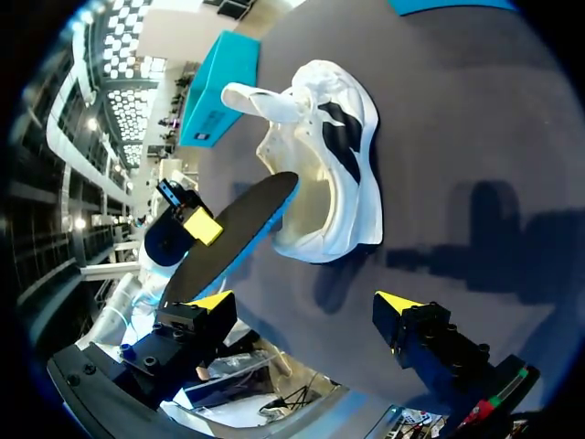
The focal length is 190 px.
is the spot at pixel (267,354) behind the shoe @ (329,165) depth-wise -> yes
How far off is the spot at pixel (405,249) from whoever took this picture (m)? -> 0.203 meters
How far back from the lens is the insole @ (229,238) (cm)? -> 14.6 centimeters
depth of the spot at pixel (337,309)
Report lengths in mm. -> 280 millimeters
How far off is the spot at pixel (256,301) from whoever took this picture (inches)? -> 18.4 inches
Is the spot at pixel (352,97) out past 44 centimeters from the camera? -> no
